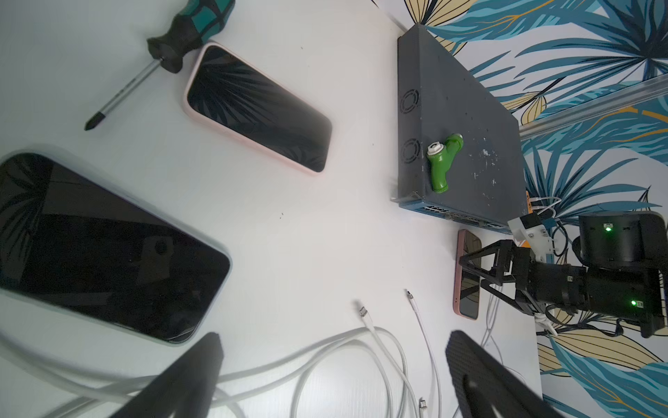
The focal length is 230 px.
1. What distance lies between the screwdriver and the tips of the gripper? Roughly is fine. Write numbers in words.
twenty-five centimetres
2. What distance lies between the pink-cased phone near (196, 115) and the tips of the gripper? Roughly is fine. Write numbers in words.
twenty-one centimetres
